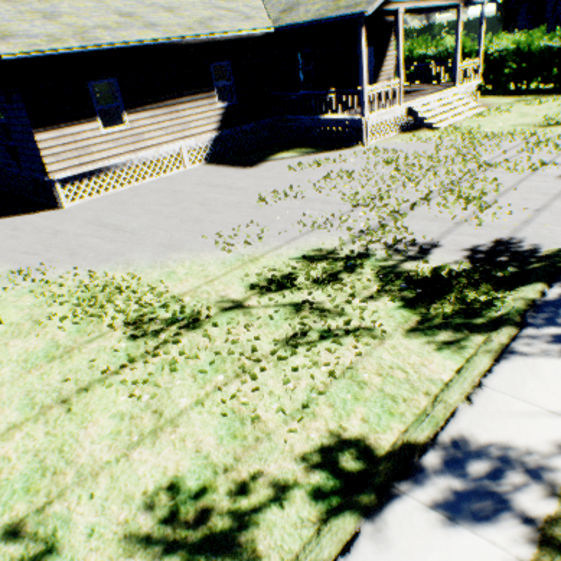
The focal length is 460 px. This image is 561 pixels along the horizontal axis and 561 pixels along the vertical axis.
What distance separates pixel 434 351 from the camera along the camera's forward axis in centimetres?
607

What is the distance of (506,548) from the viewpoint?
140 inches

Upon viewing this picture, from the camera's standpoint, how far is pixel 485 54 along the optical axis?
86.5ft

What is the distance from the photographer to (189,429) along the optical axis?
5370 mm

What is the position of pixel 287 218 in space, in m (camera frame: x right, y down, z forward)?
(0.18, -1.55, 11.63)

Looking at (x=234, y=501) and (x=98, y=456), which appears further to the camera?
(x=98, y=456)

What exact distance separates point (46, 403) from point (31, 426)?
1.40ft

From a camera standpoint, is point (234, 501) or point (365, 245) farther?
point (365, 245)

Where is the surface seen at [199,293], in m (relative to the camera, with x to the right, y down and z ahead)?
(-1.48, 0.24, 8.51)

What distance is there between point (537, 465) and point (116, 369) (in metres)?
5.37

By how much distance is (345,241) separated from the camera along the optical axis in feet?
32.2

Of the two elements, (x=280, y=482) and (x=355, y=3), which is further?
(x=355, y=3)

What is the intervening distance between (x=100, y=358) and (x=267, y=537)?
410 cm

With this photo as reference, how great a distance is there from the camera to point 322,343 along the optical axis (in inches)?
258

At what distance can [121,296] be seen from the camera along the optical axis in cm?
870

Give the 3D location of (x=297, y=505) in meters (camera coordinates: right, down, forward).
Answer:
(0.16, 2.11, 4.26)

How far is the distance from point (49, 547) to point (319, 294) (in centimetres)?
511

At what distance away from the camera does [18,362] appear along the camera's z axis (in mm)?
7177

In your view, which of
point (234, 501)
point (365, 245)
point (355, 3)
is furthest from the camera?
point (355, 3)

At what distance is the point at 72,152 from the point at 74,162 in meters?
0.31

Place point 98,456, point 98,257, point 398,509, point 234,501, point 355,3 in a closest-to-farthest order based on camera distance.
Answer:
point 398,509 → point 234,501 → point 98,456 → point 98,257 → point 355,3

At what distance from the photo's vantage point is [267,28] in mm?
17920

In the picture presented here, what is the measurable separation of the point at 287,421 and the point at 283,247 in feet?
17.3
